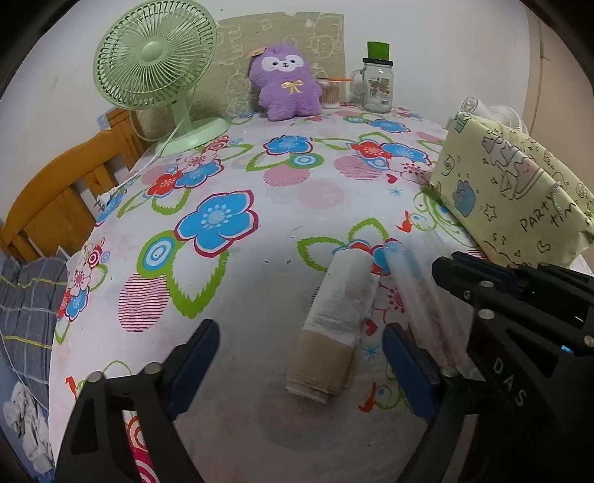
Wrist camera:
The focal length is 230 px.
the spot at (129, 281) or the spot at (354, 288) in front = The spot at (354, 288)
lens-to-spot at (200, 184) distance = 26cm
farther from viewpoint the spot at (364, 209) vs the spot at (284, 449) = The spot at (364, 209)
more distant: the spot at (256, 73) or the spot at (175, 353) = The spot at (256, 73)
